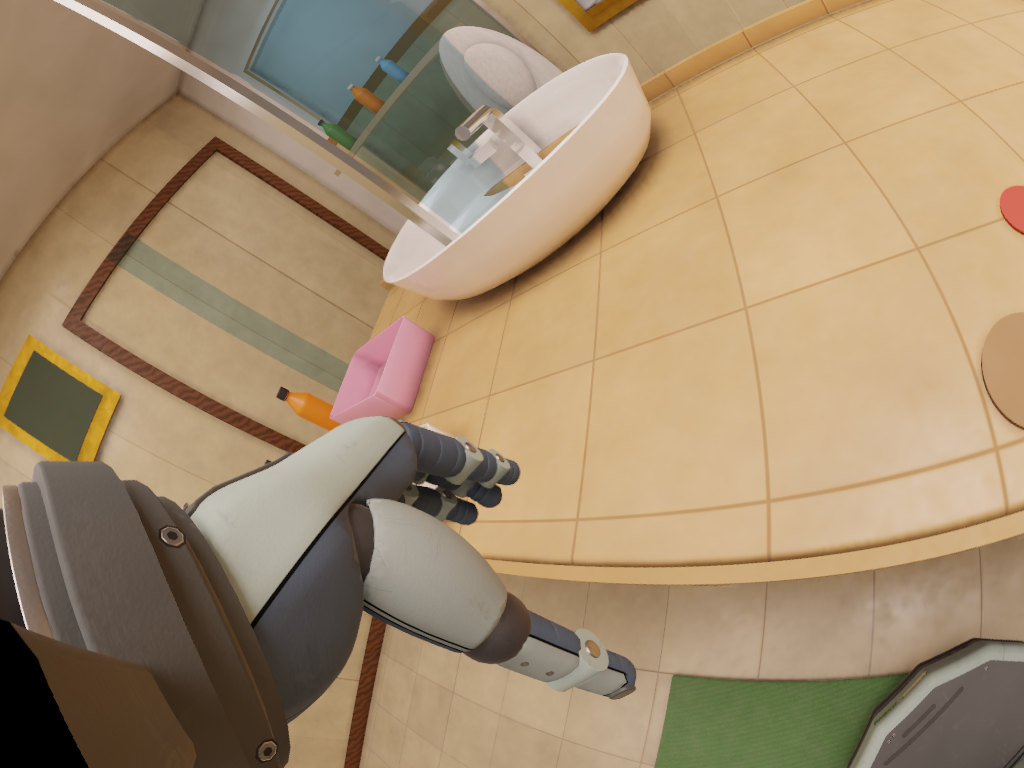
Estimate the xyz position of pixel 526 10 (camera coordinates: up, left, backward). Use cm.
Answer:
(164.4, -6.4, -131.5)

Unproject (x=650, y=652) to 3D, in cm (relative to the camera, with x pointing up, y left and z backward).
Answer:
(-79.0, -40.7, -100.4)

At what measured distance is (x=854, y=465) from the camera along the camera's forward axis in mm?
239

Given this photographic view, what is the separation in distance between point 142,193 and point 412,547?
268.3 cm

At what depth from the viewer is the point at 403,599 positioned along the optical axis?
7.0 cm

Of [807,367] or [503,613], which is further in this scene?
[807,367]

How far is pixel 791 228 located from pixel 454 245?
0.48 m

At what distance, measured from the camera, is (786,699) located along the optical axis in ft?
2.14

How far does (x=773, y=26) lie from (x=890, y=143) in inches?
18.52

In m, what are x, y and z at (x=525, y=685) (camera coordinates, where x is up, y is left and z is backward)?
(-1.082, -0.048, -1.225)

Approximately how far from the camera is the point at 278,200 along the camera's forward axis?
2.11 m

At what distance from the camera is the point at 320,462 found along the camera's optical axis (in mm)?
79

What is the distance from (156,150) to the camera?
1535 mm

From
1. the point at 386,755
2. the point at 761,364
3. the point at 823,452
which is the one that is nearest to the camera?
the point at 823,452

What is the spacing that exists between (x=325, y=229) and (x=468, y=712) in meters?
2.70

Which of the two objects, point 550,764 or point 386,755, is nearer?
point 550,764

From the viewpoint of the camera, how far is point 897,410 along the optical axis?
22.5 centimetres

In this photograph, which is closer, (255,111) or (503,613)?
(503,613)

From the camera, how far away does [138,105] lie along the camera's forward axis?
130.9 cm

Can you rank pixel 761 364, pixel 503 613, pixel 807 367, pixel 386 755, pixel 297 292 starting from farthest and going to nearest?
1. pixel 297 292
2. pixel 386 755
3. pixel 761 364
4. pixel 807 367
5. pixel 503 613

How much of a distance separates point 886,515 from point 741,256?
1.030ft

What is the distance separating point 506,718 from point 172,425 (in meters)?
1.90

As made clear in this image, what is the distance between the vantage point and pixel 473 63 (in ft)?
3.41
